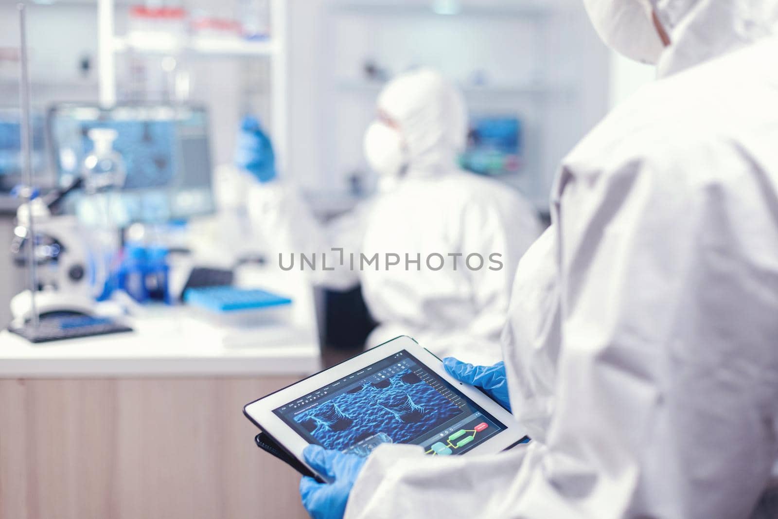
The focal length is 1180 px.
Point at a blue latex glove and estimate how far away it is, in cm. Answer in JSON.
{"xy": [255, 151], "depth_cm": 300.0}
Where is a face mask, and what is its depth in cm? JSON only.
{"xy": [384, 149], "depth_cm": 286.3}
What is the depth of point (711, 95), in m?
1.362
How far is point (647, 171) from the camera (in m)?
1.331
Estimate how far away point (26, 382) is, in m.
2.050
